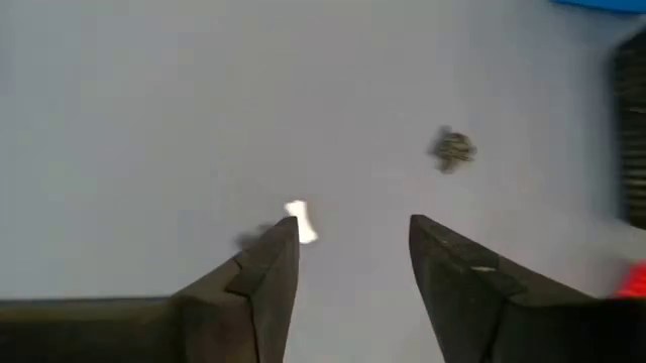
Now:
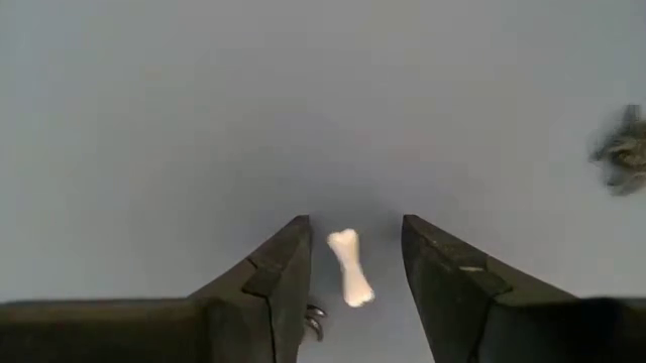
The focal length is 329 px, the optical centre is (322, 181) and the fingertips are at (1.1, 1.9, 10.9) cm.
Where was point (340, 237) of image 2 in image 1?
[292, 206]
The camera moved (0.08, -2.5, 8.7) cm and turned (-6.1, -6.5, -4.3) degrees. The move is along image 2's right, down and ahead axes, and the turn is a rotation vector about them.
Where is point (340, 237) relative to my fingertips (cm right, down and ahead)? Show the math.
Match in image 1: (292, 206)
Lens distortion: small
Without the rotation = (292, 206) rotated by (6.1, 6.5, 4.3) degrees = (329, 170)
Shift in y = 170 - 237 = -67 px
Pixels from centre = 170 - 181 = -11 px
Depth = (focal length * move down - pixels from centre * move ahead) / shift = (329 * (-2.5) - (-11) * 8.7) / (-67) = (-822.5 - (-95.7)) / (-67) = -726.8 / (-67) = 10.8 cm
Right of the camera = (x - centre x) * depth / focal length = (340 - 322) * 10.8 / 329 = 0.6 cm
Down from the camera = (y - centre y) * depth / focal length = (237 - 181) * 10.8 / 329 = 1.8 cm
From the fingertips = (right, down, depth) - fingertips = (0.6, 1.8, 10.8) - (1.1, 1.9, 10.9) = (-0.5, -0.1, -0.1) cm
Between the fingers? yes
